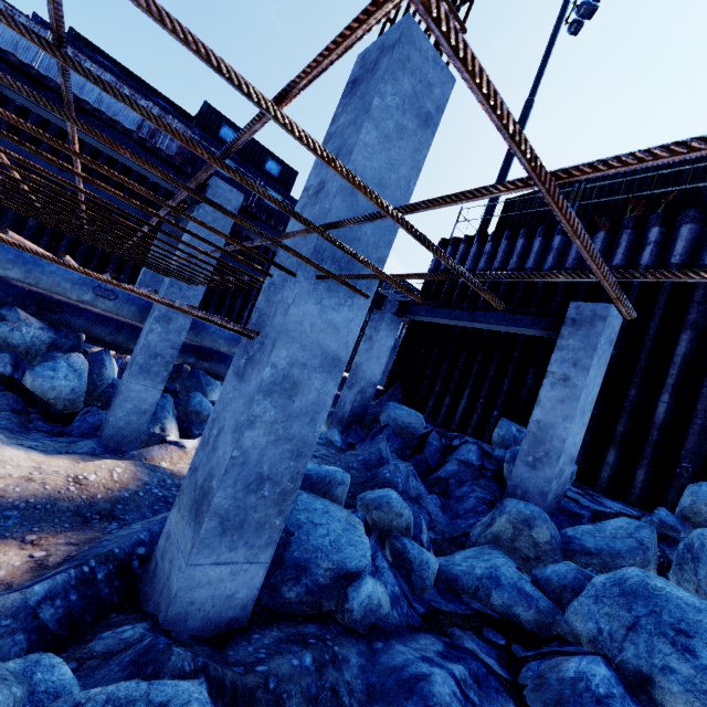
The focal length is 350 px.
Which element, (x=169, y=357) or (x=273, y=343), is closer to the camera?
(x=273, y=343)

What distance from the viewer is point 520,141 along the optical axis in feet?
2.10

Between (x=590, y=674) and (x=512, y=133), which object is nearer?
(x=512, y=133)

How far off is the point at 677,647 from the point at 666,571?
273 centimetres

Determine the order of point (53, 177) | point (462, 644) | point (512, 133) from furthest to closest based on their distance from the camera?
point (462, 644) → point (53, 177) → point (512, 133)

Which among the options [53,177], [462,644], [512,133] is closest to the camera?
[512,133]

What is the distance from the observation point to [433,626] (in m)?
3.01

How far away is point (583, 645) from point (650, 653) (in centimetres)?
63

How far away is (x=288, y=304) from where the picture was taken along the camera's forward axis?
7.75 feet

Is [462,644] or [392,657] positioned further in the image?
[462,644]

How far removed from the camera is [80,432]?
251 inches

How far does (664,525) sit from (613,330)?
2.95m

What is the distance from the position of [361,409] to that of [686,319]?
23.1ft

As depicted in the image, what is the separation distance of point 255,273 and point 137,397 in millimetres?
7171

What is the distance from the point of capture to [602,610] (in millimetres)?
2883

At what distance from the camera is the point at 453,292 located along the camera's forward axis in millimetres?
11383

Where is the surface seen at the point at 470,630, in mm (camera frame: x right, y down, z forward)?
(1027, 2439, 3115)

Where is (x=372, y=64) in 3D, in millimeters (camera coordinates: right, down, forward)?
(145, -2171, 2656)

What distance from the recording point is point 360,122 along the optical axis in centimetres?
248

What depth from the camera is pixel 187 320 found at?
659 cm

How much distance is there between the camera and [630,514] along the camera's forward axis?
5.59 m

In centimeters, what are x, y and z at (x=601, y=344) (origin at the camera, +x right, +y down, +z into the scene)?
(388, -15, 553)

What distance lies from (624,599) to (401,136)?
406cm
